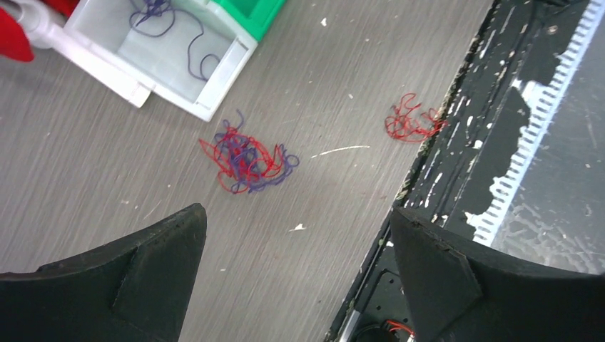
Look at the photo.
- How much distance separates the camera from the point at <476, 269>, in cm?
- 7.6 cm
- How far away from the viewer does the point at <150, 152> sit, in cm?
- 42.5 cm
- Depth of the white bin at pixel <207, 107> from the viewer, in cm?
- 38.4 cm
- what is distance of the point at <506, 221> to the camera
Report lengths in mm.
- 408 mm
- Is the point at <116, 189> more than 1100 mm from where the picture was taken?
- no
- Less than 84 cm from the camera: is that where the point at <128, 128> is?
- yes
